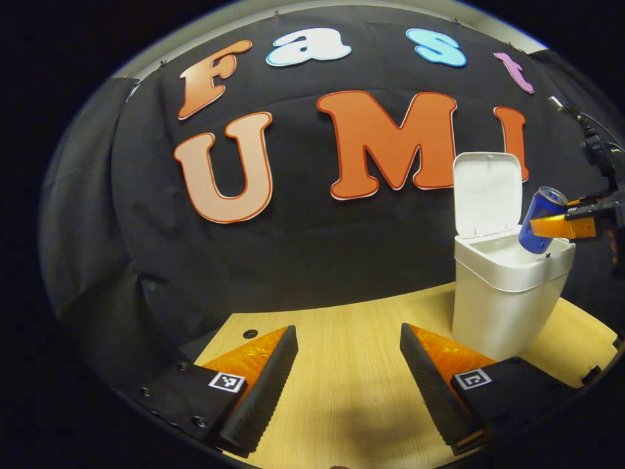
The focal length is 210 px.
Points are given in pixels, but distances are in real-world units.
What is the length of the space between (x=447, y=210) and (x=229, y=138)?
614 millimetres

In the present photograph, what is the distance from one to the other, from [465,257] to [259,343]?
35.6cm

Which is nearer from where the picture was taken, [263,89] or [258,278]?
[263,89]

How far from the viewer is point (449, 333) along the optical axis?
0.392 m

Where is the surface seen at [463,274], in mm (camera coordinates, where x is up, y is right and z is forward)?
(-86, 279, 308)

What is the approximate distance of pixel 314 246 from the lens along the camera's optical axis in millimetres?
545

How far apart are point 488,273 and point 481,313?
0.096m

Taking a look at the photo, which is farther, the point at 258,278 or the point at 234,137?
the point at 258,278

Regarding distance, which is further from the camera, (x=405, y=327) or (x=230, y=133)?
(x=230, y=133)

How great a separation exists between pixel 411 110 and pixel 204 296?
2.849ft

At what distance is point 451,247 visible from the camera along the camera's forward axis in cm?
51.0

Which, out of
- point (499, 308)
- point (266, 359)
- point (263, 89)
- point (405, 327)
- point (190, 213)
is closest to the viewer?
point (266, 359)

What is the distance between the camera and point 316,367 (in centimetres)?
40.8

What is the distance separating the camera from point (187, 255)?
575 millimetres

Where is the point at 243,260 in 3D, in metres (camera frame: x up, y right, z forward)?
(-0.084, -0.201, 0.579)

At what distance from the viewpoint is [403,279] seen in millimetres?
573

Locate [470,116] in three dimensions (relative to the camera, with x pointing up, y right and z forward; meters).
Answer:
(0.378, 0.406, 0.355)

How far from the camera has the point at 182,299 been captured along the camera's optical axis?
0.582 meters

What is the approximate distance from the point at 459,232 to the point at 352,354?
409mm

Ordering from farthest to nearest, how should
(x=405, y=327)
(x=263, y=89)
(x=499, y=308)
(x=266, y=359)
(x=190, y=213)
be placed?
(x=190, y=213)
(x=263, y=89)
(x=499, y=308)
(x=405, y=327)
(x=266, y=359)

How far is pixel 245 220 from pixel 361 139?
1.193ft

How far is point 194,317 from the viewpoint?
1.995ft

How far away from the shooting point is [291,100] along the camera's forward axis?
40.8 centimetres
